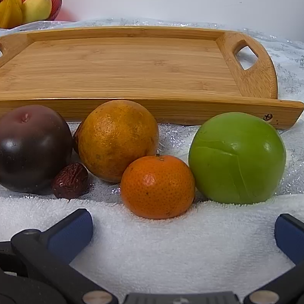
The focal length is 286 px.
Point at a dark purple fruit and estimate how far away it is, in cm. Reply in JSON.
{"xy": [28, 148], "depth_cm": 15.7}
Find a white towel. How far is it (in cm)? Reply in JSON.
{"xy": [186, 248], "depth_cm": 13.6}
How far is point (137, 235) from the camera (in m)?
0.142
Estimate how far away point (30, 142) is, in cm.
15.9
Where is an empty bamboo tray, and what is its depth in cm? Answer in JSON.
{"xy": [117, 64], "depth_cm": 31.9}
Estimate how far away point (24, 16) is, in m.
0.523
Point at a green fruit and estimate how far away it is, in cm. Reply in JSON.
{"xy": [237, 158], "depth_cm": 14.7}
